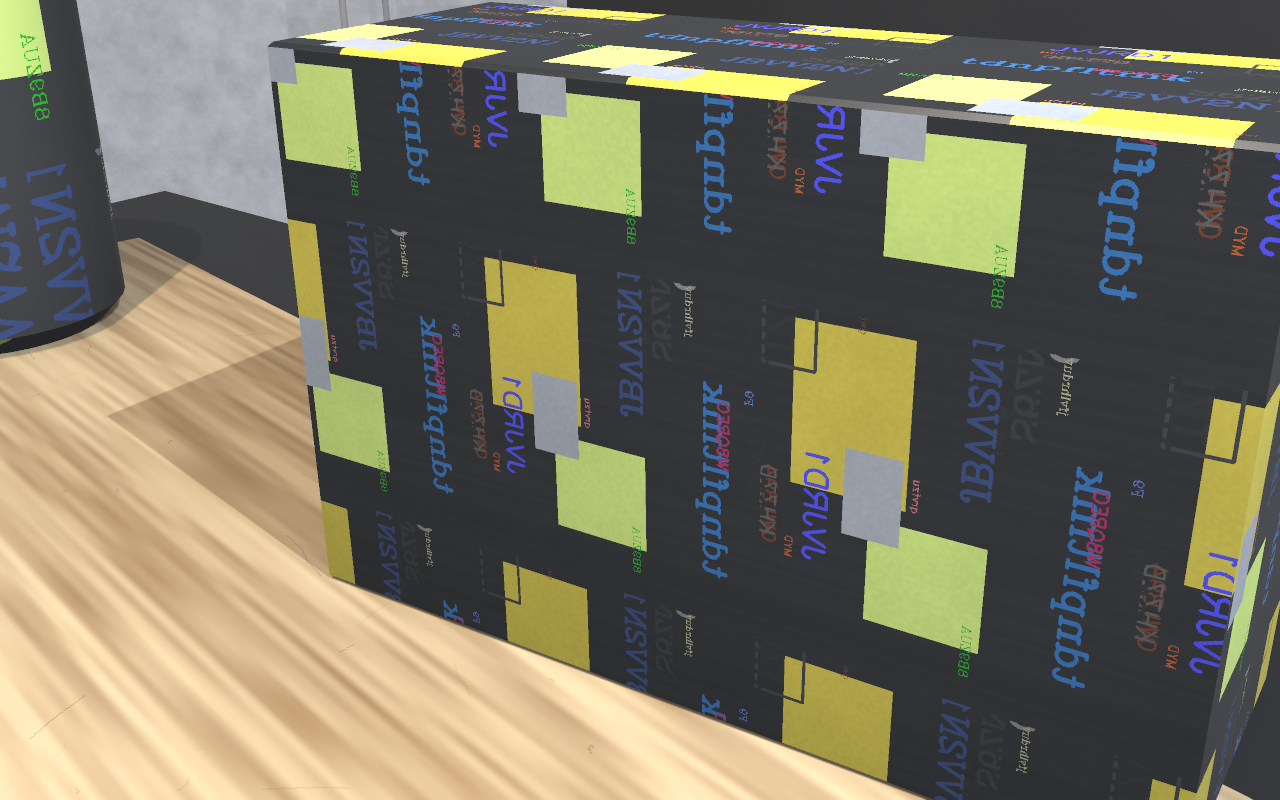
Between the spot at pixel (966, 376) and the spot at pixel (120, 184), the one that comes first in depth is the spot at pixel (966, 376).
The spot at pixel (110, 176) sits 277.4 cm from the camera.
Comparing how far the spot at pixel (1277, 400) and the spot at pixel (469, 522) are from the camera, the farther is the spot at pixel (469, 522).
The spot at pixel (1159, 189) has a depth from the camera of 16.1 cm.
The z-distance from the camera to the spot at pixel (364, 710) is 23.3 cm.
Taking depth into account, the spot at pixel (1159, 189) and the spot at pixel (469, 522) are 13.3 cm apart.
